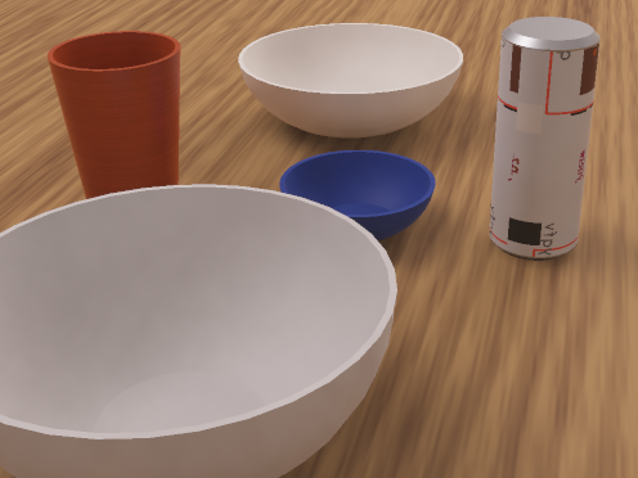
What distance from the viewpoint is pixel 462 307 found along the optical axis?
520mm

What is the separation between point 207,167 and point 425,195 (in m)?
0.19

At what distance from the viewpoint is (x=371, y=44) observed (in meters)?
0.81

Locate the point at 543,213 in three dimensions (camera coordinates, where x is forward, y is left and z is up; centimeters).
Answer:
(54.2, -12.8, 1.4)

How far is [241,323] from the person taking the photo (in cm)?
48.3

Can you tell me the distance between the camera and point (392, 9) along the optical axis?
1.04m

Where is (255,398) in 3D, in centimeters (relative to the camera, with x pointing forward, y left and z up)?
(45.0, 3.0, -7.4)

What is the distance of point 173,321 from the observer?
48.6 cm

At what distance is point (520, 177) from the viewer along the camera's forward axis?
536 millimetres

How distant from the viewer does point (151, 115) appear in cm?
56.0

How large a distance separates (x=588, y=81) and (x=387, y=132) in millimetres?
228

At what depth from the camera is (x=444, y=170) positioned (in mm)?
675

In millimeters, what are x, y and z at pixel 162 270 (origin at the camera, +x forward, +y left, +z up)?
(490, 79, -16)

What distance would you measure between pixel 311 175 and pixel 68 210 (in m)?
0.20

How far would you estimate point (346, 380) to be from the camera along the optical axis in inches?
13.80

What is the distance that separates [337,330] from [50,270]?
0.14 metres
